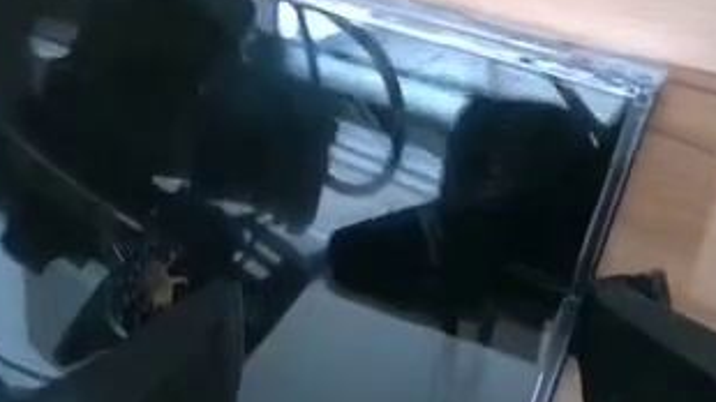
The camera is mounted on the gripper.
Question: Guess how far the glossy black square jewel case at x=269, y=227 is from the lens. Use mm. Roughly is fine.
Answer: 125 mm.

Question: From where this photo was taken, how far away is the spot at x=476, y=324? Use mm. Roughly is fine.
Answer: 112 mm.

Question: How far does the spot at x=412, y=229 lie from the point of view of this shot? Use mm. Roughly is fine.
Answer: 113 mm.

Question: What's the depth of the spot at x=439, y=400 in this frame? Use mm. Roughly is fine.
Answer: 117 mm.

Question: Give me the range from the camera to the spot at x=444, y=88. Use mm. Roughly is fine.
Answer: 106 mm.

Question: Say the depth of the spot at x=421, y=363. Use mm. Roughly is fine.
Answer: 117 mm.

